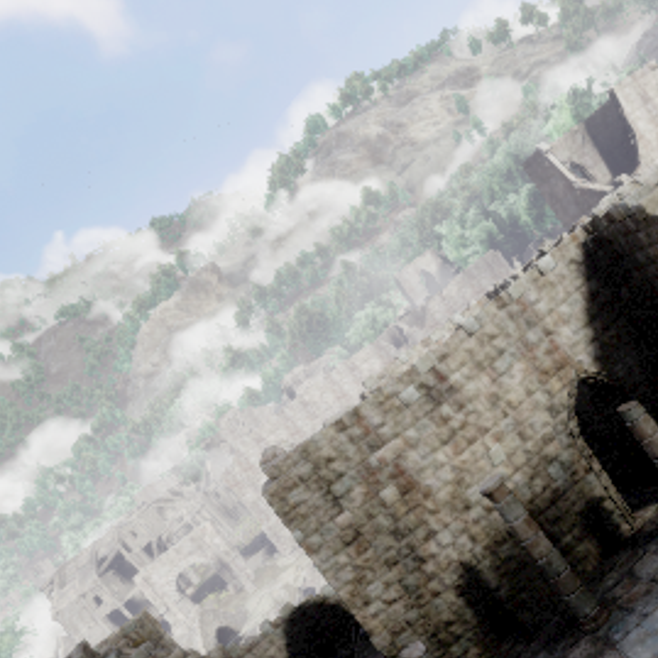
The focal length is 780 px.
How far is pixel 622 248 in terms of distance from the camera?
1848 centimetres

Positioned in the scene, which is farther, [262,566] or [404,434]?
[262,566]

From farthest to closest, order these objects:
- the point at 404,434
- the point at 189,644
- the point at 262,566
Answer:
1. the point at 262,566
2. the point at 189,644
3. the point at 404,434

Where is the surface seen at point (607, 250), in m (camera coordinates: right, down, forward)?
(7.05, -1.91, 19.25)

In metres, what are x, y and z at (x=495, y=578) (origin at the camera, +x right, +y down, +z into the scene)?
(4.14, 6.21, 18.35)

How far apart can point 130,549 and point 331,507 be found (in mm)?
64818

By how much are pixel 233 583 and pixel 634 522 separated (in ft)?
172

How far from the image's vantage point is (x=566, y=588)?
15414mm

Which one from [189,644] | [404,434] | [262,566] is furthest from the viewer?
[262,566]

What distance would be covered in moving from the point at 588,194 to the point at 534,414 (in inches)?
981

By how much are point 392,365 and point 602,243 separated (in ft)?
36.0

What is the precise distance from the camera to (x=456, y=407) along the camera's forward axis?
18907 millimetres

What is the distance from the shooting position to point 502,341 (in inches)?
755

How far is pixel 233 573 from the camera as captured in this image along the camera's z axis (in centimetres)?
6604

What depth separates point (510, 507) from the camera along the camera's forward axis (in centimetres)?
1562

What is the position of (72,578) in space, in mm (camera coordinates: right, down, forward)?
(-23484, 23814, 75509)

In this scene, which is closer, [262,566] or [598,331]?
[598,331]

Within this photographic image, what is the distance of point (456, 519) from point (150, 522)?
65.8 metres

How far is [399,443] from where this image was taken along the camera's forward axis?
18571 millimetres

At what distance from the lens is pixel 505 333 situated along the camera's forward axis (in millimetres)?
19197

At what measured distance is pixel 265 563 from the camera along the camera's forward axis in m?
65.9

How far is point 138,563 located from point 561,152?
56.3m
